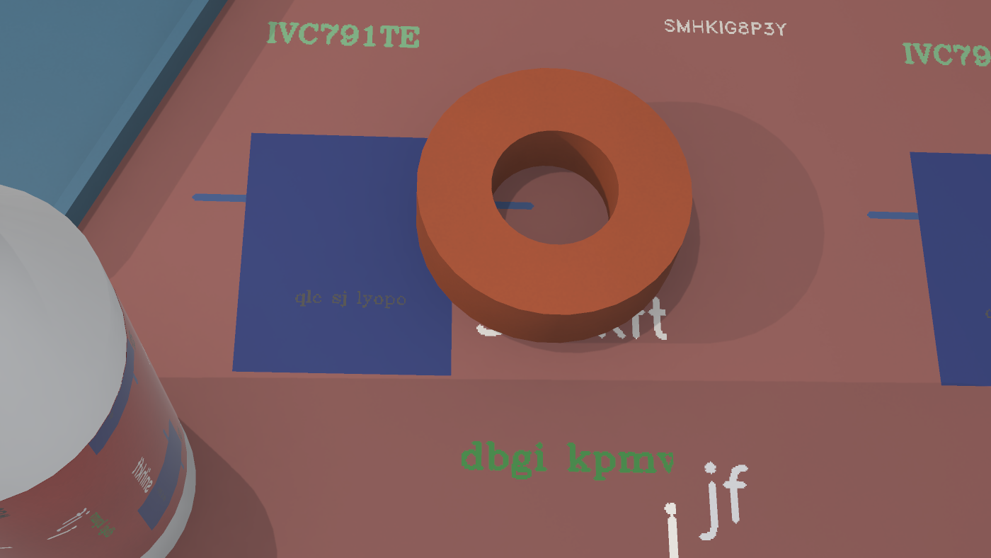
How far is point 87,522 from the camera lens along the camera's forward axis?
26.6 cm

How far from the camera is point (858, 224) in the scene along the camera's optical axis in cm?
36.7

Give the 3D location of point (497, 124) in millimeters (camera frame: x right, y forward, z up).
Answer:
(1, 351, 39)

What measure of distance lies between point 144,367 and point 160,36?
138mm

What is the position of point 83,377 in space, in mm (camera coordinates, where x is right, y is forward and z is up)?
(-68, 227, -16)

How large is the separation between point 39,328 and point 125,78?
16.4 centimetres

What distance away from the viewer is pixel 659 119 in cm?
35.4

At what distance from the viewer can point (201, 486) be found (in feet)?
1.08

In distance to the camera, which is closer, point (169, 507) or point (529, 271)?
point (169, 507)

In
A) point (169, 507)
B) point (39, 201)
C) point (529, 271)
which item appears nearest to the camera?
point (39, 201)

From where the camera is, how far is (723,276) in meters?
0.36

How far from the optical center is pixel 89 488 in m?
0.25

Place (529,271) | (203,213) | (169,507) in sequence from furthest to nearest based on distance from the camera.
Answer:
1. (203,213)
2. (529,271)
3. (169,507)

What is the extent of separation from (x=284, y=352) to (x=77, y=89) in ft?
0.30

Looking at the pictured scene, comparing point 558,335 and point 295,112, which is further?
point 295,112

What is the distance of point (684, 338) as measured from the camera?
13.82 inches

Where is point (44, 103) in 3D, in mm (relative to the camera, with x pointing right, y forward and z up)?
(-119, 364, 46)

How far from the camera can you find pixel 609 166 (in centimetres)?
35.1

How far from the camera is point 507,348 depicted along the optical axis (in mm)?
347

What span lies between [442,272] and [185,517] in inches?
3.34

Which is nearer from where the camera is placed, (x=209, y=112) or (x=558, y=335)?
(x=558, y=335)

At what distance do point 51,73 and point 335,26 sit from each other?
3.02 inches

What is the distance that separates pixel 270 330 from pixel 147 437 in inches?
3.05
